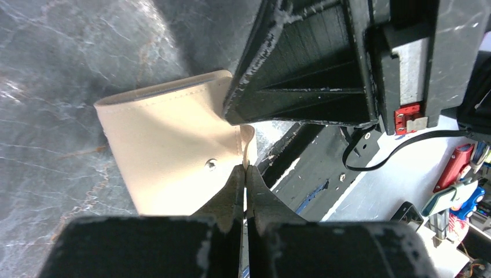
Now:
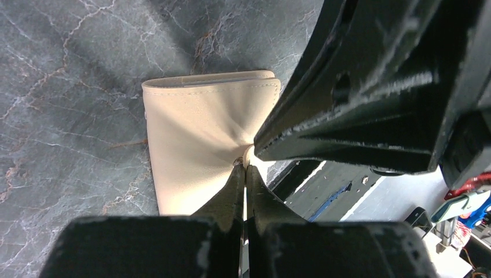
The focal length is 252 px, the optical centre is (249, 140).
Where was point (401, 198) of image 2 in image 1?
[386, 194]
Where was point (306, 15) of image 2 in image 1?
[254, 17]
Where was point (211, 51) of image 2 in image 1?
[157, 57]
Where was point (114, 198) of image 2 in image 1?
[72, 209]
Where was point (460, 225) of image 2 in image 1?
[454, 217]
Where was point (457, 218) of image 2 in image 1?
[448, 210]
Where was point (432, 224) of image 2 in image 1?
[424, 218]
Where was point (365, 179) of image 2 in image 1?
[342, 176]
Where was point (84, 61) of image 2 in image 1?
[20, 73]
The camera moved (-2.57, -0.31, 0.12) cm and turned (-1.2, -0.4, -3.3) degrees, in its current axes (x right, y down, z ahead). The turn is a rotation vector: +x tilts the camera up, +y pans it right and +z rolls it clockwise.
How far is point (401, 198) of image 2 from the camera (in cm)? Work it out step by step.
Same point in image 1: (386, 194)
Lens distortion: small
Corrected for the turn = (386, 194) rotated by (1.2, 0.4, 3.3) degrees = (384, 197)
Shift in x = 384 - 401 = -17 px
Pixels from centre = 384 - 249 = 135 px
Depth = (focal length * move right - pixels from centre * move ahead) / shift = (252 * (-2.57) - 135 * 0.12) / (-17) = (-647.64 - 16.2) / (-17) = -663.84 / (-17) = 39.0 cm
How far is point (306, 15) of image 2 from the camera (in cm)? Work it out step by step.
Same point in image 1: (254, 17)
Lens distortion: small
Corrected for the turn = (254, 17) rotated by (1.2, 0.4, 3.3) degrees = (263, 11)
Shift in x = 263 - 306 = -43 px
Pixels from centre = 263 - 249 = 14 px
Depth = (focal length * move right - pixels from centre * move ahead) / shift = (252 * (-2.57) - 14 * 0.12) / (-43) = (-647.64 - 1.68) / (-43) = -649.32 / (-43) = 15.1 cm
